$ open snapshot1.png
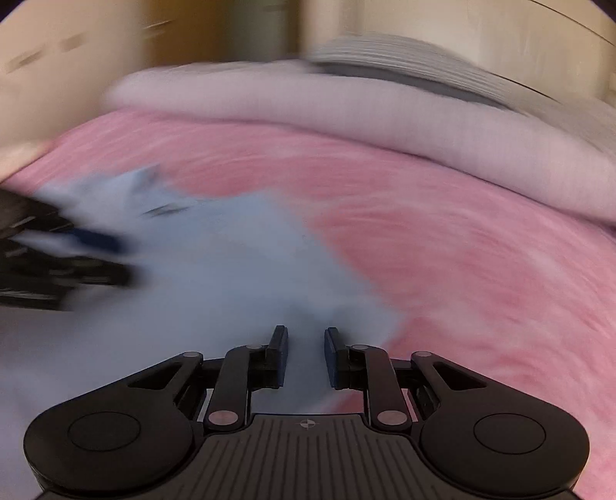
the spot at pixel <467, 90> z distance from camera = 381 millimeters
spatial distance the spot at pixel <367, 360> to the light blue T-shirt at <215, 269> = 119 millimeters
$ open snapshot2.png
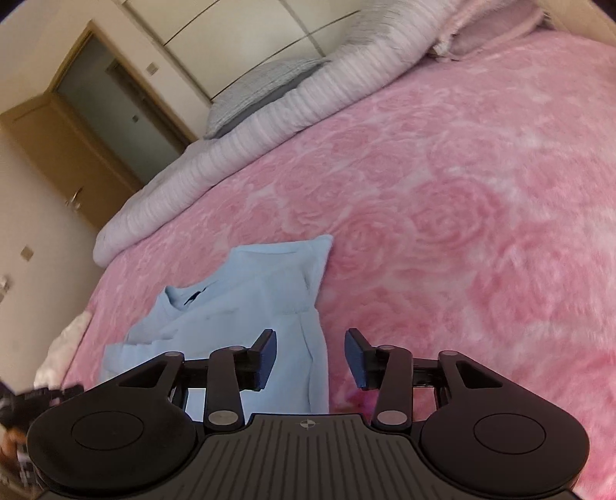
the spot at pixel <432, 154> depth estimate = 330 millimeters
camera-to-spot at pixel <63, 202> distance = 1541 millimeters
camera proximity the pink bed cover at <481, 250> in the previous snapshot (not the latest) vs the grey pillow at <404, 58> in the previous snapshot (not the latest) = the pink bed cover
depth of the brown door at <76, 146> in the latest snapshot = 1670 millimeters
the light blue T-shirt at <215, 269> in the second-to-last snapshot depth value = 175 millimeters
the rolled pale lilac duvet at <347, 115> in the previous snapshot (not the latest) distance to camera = 407 millimeters
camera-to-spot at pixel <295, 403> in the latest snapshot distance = 184 millimeters
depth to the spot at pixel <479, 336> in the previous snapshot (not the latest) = 148 millimeters
